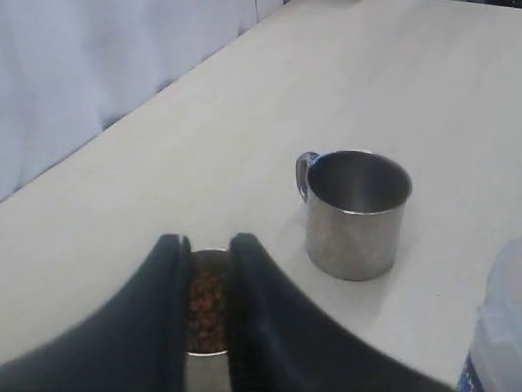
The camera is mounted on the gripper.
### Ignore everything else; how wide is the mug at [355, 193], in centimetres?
7.2 centimetres

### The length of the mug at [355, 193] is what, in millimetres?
Approximately 110 millimetres.

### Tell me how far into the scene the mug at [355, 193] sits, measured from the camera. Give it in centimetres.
It's 42.9 centimetres away.

